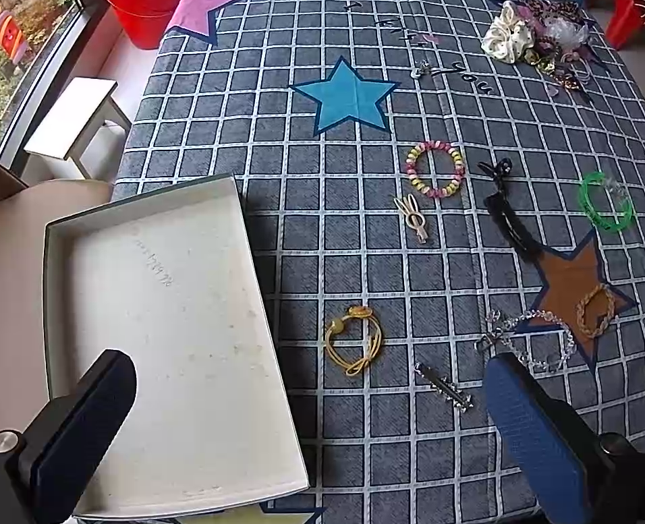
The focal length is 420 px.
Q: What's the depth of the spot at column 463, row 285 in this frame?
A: 37.9 centimetres.
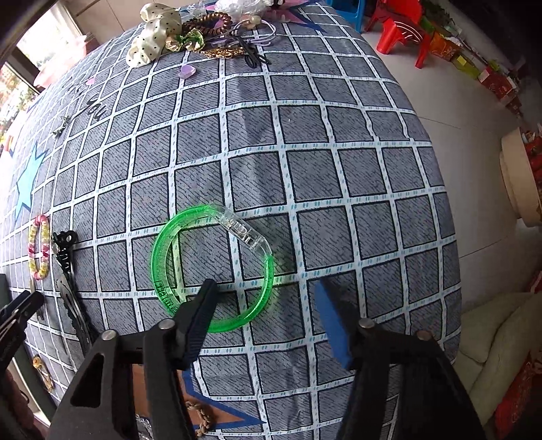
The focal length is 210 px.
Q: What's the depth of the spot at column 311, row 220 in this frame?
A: 13.0 centimetres.
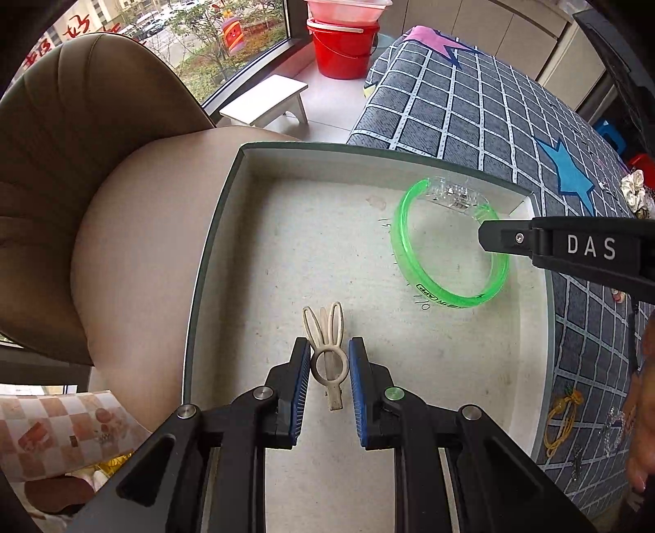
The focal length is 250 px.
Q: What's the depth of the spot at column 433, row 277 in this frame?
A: 14.9 centimetres.
